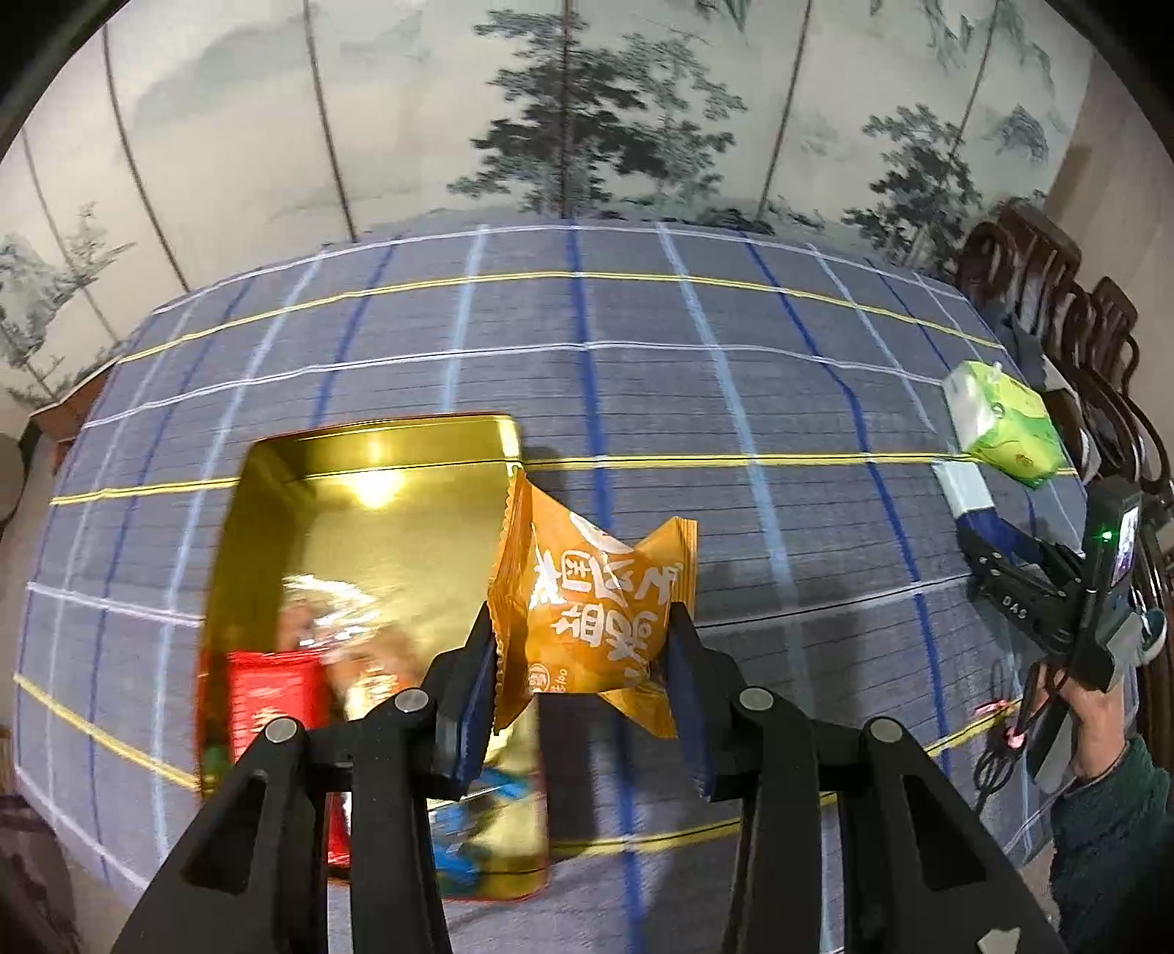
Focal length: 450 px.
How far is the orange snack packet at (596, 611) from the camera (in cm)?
10.9
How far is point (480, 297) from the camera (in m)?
0.370
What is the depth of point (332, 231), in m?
0.795
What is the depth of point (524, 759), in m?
0.191
